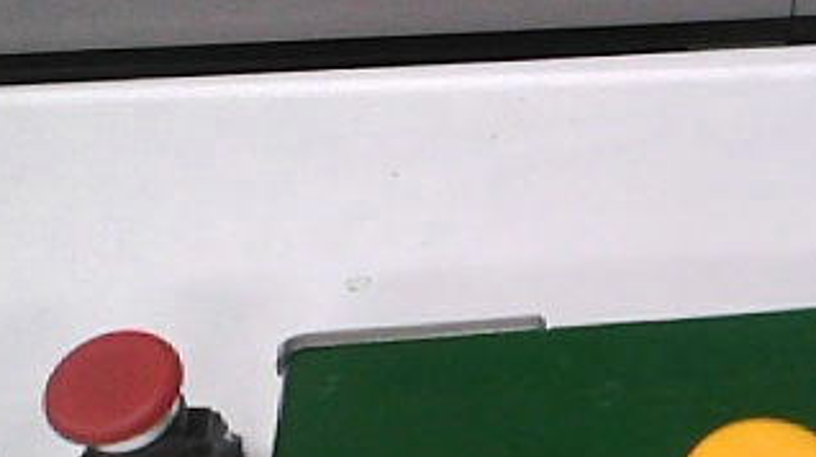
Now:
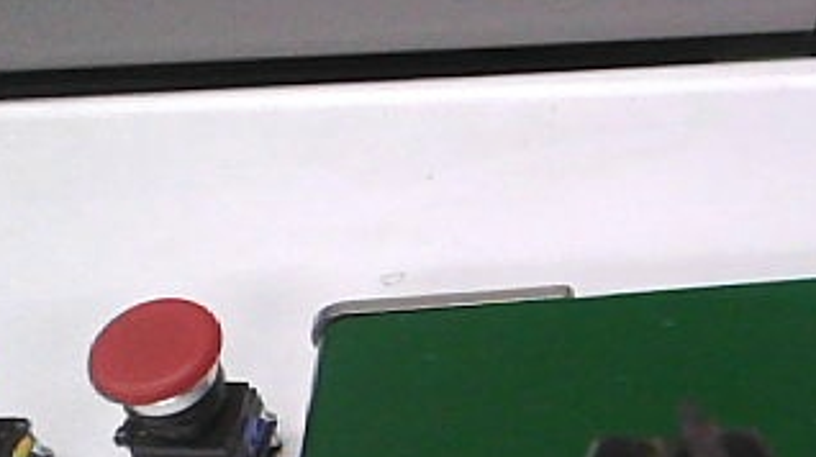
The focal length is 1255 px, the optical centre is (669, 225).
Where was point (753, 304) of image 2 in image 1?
[729, 338]
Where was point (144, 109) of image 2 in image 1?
[95, 99]
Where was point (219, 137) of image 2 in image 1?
[174, 131]
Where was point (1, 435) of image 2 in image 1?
out of view
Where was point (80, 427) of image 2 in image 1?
[39, 447]
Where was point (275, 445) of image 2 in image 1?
out of view
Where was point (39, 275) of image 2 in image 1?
out of view
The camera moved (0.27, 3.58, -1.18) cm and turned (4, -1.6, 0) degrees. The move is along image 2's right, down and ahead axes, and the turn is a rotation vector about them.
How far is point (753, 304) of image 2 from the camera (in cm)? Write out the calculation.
Match in image 1: (729, 338)
Lens distortion: small
Corrected for the turn = (729, 338) rotated by (-4, 1.6, 0) degrees = (765, 427)
Parallax in y = 427 - 304 = 123 px
Pixels from centre = 427 - 225 = 202 px
Depth = (focal length * move down - pixels from centre * move ahead) / parallax = (1255 * 3.58 - 202 * (-1.18)) / 123 = (4492.9 - (-238.36)) / 123 = 4731.26 / 123 = 38.5 cm
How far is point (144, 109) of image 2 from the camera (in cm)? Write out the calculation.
Match in image 1: (95, 99)
Lens distortion: small
Corrected for the turn = (95, 99) rotated by (-4, 1.6, 0) degrees = (139, 188)
Parallax in y = 188 - 109 = 79 px
Pixels from centre = 188 - 225 = -37 px
Depth = (focal length * move down - pixels from centre * move ahead) / parallax = (1255 * 3.58 - (-37) * (-1.18)) / 79 = (4492.9 - 43.66) / 79 = 4449.24 / 79 = 56.3 cm
